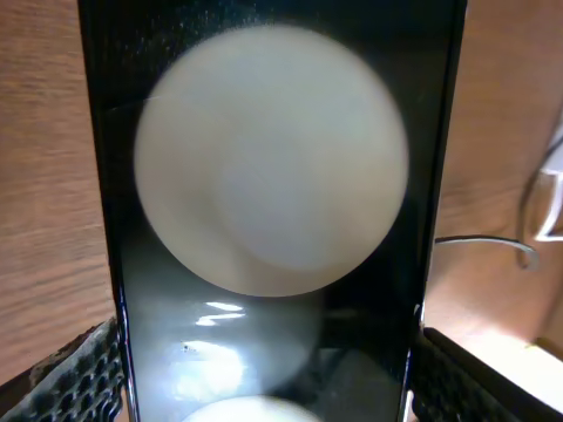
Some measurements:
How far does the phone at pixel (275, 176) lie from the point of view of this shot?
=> 3.0 inches
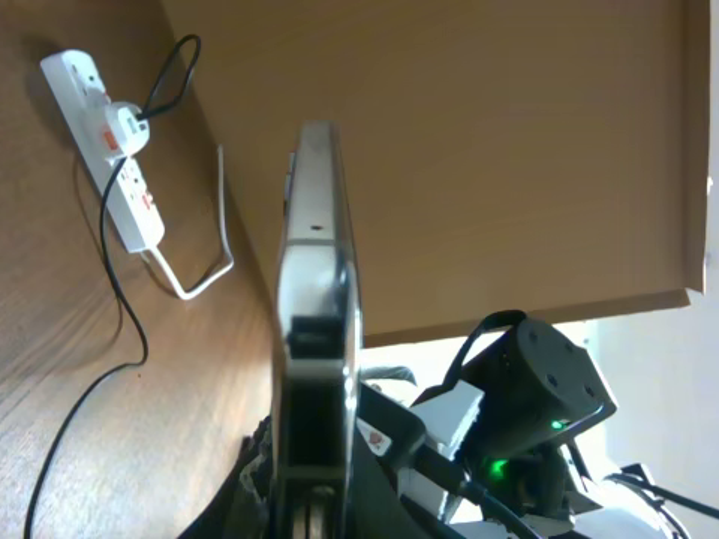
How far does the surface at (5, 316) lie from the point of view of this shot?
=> 12.9 inches
